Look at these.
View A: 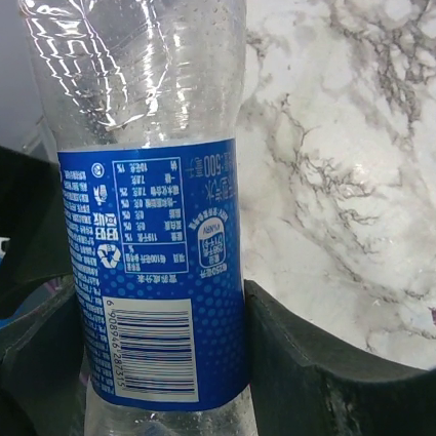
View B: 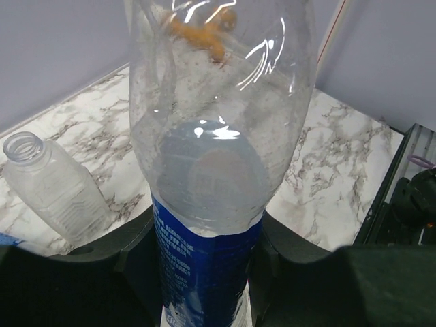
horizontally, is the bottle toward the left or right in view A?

left

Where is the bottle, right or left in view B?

left

